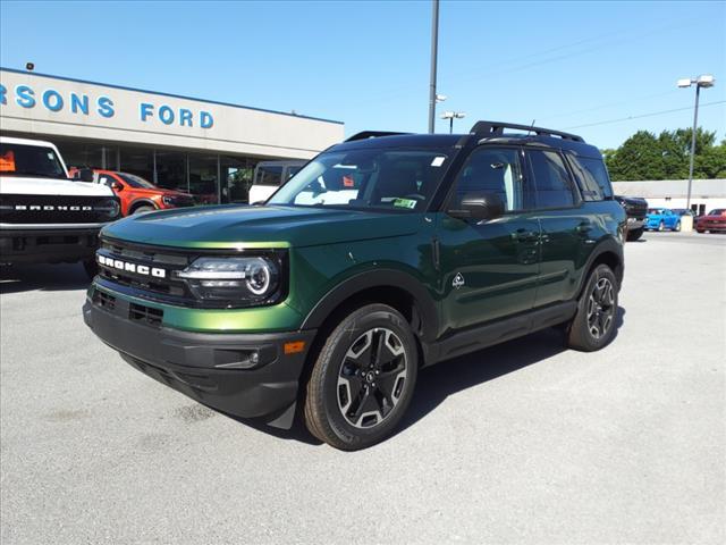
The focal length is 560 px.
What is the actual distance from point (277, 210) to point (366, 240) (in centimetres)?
81

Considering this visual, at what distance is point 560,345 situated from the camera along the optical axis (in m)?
5.36

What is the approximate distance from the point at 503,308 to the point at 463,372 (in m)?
0.80

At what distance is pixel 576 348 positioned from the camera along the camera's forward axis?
5.12 m

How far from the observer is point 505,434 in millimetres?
3359

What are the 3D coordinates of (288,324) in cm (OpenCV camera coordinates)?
(-36, 25, 272)

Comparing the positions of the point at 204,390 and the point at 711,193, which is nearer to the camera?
the point at 204,390

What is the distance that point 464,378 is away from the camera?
4348mm

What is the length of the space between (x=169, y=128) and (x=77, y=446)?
2270 centimetres

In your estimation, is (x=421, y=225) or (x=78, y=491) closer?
(x=78, y=491)

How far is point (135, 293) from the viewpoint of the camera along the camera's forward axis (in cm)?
306

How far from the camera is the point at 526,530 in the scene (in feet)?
7.97

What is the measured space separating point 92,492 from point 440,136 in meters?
3.04

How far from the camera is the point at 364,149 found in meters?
4.30

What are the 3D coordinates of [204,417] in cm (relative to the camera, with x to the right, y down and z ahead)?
(-100, 91, 354)

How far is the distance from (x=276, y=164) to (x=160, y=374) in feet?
46.5

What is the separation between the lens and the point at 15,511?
2543mm

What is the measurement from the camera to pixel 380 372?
320cm

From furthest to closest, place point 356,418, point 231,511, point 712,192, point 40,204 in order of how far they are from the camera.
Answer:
point 712,192, point 40,204, point 356,418, point 231,511

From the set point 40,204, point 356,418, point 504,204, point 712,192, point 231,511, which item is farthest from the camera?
point 712,192

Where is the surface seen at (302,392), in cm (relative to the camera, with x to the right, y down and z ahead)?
(-32, 64, 301)

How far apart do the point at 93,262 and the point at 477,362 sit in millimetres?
5733

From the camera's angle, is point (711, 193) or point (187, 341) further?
point (711, 193)
